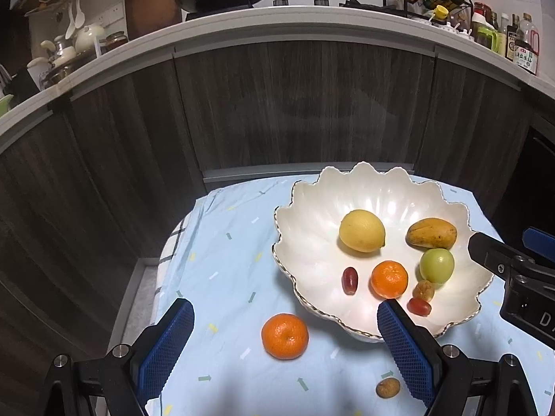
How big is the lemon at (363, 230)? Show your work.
Physical size ≈ 6.0 cm
Edges: (339, 230), (385, 230)
Size in pixels = 385 - 339 = 46 px
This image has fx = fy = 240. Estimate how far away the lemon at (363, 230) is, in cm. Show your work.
Distance from the camera = focal length × physical size / size in pixels = 240 × 6.0 / 46 = 31.3 cm
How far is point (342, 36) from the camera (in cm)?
36.7
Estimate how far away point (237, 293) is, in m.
0.291
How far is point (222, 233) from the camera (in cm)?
36.3
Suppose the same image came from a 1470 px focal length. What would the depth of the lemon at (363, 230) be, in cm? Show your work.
Distance from the camera = focal length × physical size / size in pixels = 1470 × 6.0 / 46 = 191.7 cm
